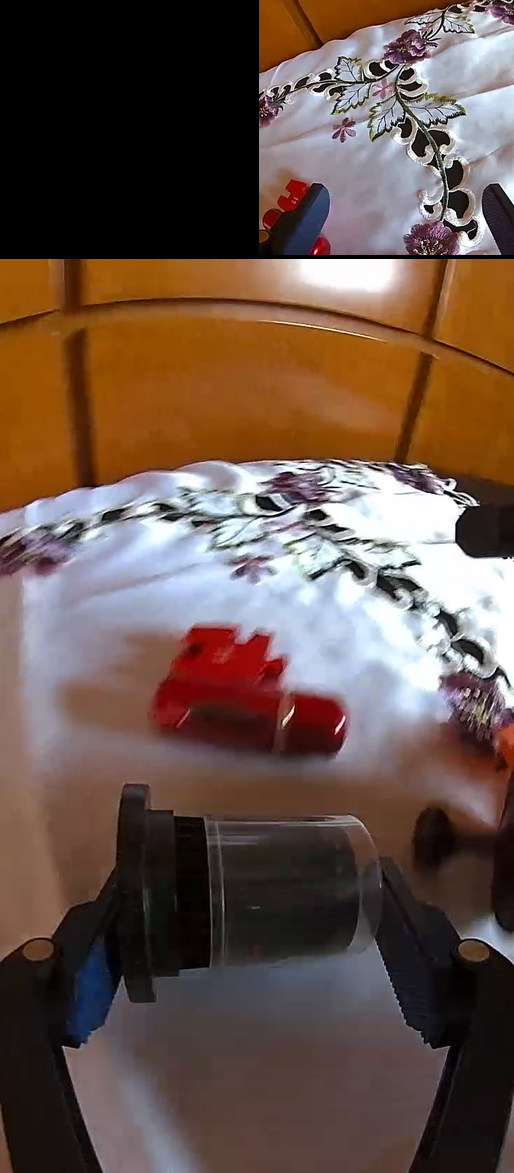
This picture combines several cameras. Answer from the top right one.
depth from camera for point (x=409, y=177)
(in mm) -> 204 mm
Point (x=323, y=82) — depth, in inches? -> 11.9 in
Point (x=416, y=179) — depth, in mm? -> 201 mm
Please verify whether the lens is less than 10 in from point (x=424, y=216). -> yes
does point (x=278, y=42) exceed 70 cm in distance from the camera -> no
